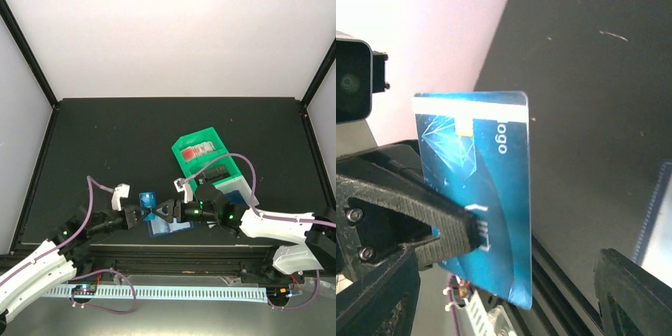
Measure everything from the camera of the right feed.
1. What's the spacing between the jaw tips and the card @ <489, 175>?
Roughly 3.2 centimetres.
